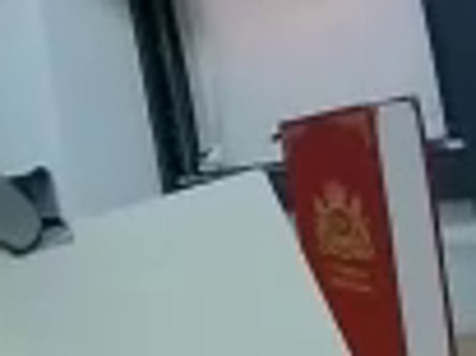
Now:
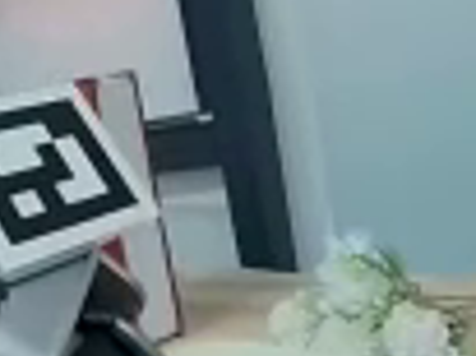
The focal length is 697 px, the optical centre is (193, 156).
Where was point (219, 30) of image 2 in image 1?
[472, 47]
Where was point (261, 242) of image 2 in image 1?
out of view
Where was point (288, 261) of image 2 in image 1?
out of view
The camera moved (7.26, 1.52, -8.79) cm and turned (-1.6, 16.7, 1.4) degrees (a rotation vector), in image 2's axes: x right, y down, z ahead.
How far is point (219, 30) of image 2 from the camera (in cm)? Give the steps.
In image 1: (472, 47)
Lens distortion: too large to triangulate
Depth ≈ 121.2 cm
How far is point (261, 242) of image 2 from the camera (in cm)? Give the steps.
In image 1: out of view, so can't triangulate
Depth ≈ 124.7 cm
